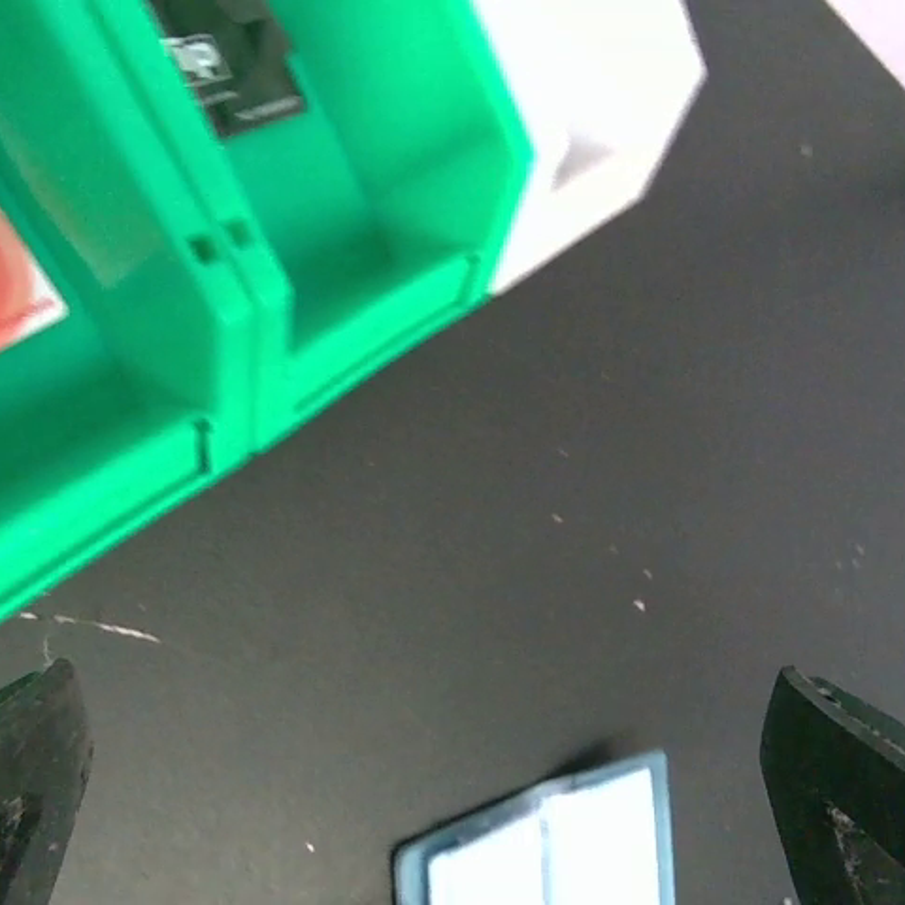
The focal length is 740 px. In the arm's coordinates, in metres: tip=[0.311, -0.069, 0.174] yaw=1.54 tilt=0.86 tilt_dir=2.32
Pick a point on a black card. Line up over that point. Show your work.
Black card: pixel (229, 46)
Where the gripper would land: (86, 616)
Offset right in the image ≈ 0.034 m
Offset up in the image ≈ 0.195 m
Image right, in the arm's axes = (cos(yaw), sin(yaw)) = (cos(1.54), sin(1.54)) = (0.031, 1.000)
Image up, in the arm's axes = (-sin(yaw), cos(yaw)) = (-1.000, 0.031)
Move = offset right · image right + offset up · image up = 0.034 · (0.031, 1.000) + 0.195 · (-1.000, 0.031) = (-0.194, 0.040) m
New position = tip + move = (0.311, -0.069) + (-0.194, 0.040) = (0.117, -0.029) m
Distance to move = √((-0.194)² + 0.040²) = 0.198 m
Lined up to begin with (within 0.02 m)? 0.198 ≥ 0.02, so no
